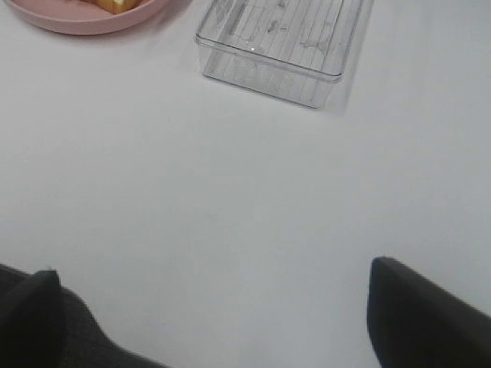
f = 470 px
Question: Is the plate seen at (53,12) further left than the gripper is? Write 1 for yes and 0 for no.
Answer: 1

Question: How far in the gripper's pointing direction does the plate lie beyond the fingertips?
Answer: To be level with the plate, the gripper must still advance 0.389 m.

